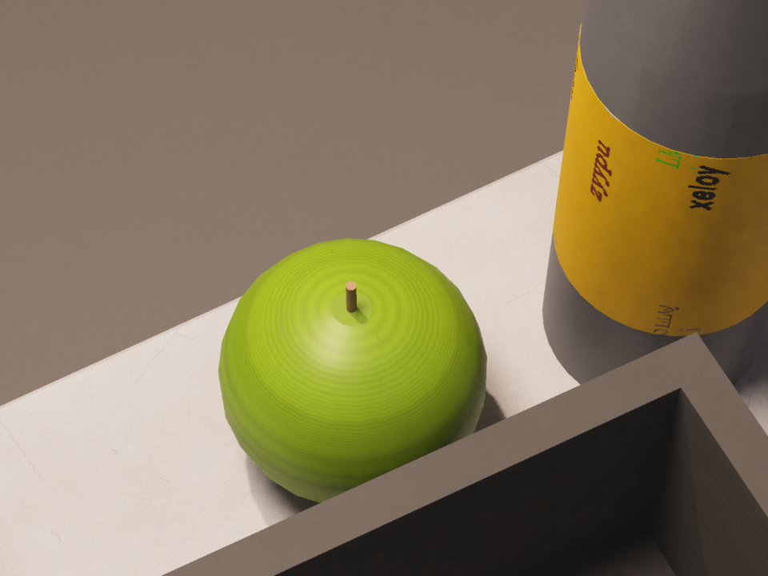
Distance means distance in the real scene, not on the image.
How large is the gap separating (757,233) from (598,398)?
0.055 m

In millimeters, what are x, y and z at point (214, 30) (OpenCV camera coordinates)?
(-139, -211, 1572)

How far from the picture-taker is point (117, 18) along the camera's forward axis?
1.579 m

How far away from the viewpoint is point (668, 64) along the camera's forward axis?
39.2cm

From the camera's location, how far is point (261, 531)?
0.409 metres

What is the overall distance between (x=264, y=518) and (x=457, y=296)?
3.07 inches

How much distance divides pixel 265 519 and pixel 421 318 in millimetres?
75

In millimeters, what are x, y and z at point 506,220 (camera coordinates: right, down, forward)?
(35, -19, 541)

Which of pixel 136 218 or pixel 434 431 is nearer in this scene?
pixel 434 431

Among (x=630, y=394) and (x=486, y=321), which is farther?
(x=486, y=321)

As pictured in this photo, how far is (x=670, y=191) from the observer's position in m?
0.425

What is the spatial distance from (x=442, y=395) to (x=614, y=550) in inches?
2.65

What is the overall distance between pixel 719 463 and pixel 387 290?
0.089m

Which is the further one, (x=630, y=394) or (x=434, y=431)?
(x=434, y=431)

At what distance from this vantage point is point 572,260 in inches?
18.71

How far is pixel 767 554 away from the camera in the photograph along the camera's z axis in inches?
16.51

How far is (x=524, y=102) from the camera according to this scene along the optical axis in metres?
1.534

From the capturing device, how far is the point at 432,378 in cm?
45.3

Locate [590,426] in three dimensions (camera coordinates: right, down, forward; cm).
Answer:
(4.5, 3.0, 42.2)

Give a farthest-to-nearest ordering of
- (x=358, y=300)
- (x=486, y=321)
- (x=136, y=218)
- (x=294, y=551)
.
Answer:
(x=136, y=218), (x=486, y=321), (x=358, y=300), (x=294, y=551)

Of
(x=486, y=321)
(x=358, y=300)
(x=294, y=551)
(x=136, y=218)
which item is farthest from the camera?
(x=136, y=218)

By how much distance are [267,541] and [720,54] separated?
0.138 metres

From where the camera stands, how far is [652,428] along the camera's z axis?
0.439 meters
